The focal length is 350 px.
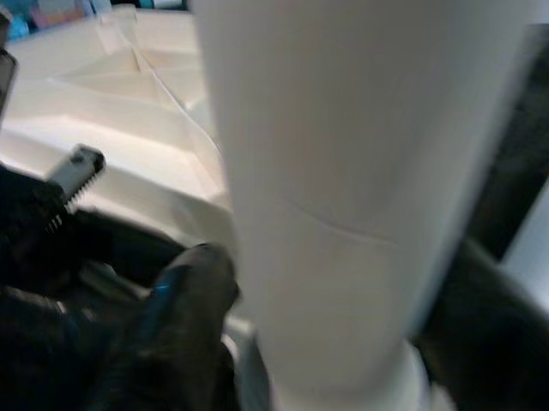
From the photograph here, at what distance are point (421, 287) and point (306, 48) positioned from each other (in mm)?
47

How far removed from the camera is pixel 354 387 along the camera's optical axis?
73 millimetres

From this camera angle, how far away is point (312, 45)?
5.7cm

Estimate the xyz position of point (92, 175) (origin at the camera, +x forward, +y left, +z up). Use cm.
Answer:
(13.5, 7.2, 1.1)

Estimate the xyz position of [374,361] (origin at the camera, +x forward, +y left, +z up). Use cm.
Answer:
(7.0, -2.0, -3.3)

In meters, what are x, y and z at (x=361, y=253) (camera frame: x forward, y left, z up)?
(0.060, -0.015, -0.009)

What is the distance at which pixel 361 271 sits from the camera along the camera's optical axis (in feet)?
0.201

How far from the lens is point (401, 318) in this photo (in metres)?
0.066

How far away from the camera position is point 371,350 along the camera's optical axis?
0.068 m

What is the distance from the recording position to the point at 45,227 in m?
0.105

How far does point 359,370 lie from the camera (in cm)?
7.1

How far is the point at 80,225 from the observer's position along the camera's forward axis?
0.128 m

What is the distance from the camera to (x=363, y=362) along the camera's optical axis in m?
0.070
